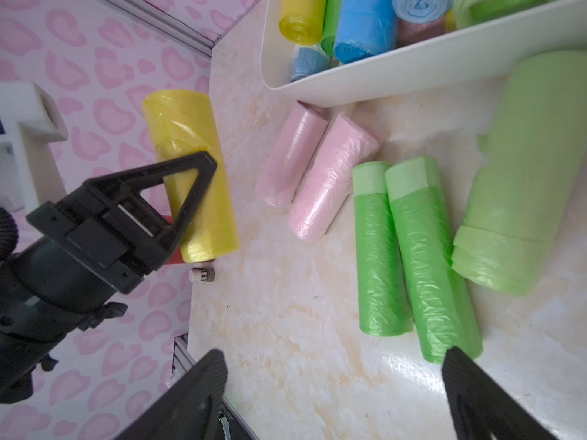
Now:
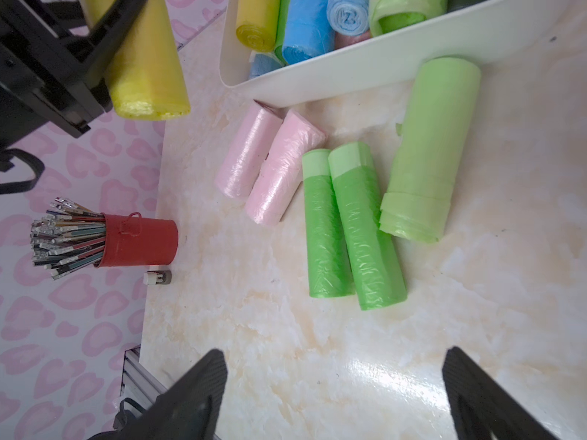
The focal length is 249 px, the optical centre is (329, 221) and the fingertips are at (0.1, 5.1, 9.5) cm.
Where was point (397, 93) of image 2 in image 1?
[477, 90]
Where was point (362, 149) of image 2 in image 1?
[430, 166]
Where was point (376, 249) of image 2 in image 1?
[447, 292]
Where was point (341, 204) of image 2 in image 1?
[401, 231]
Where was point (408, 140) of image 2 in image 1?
[496, 162]
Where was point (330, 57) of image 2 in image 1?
[395, 55]
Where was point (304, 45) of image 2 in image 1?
[362, 40]
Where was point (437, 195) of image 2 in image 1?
[536, 237]
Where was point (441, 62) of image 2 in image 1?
[551, 59]
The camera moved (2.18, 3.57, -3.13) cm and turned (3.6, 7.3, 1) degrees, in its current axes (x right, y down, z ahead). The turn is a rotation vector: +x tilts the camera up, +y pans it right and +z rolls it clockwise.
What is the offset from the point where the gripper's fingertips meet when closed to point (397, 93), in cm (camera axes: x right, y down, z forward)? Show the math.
In image 1: (477, 90)
Lens distortion: small
Corrected for the turn = (477, 90) rotated by (-3.6, -7.3, -1) degrees = (431, 115)
Parallax in x = 431 - 397 = 34 px
Pixels from centre = 431 - 329 = 102 px
Depth = (focal length × move right - pixels from centre × move ahead) / parallax = (249 × 2.18 - 102 × (-3.13)) / 34 = (542.82 - (-319.26)) / 34 = 862.08 / 34 = 25.4 cm
Right of the camera ≈ 6.9 cm
Down from the camera ≈ -12.2 cm
From the fingertips = (right, down, depth) - fingertips = (6.9, -12.2, 25.4) - (0.1, 5.1, 9.5) = (6.8, -17.3, 15.9) cm
If I closed now, would that point be between the fingertips? no
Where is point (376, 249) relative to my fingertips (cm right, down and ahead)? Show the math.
In image 1: (447, 292)
Lens distortion: small
Corrected for the turn = (447, 292) rotated by (-3.6, -7.3, -1) degrees = (413, 303)
Parallax in y = 303 - 249 = 54 px
Pixels from centre = 303 - 221 = 82 px
Depth = (focal length × move down - pixels from centre × move ahead) / parallax = (249 × 3.57 - 82 × (-3.13)) / 54 = (888.93 - (-256.66)) / 54 = 1145.59 / 54 = 21.2 cm
Right of the camera ≈ 4.1 cm
Down from the camera ≈ 2.2 cm
From the fingertips = (right, down, depth) - fingertips = (4.1, 2.2, 21.2) - (0.1, 5.1, 9.5) = (4.0, -2.9, 11.7) cm
If I closed now, would that point be between the fingertips? no
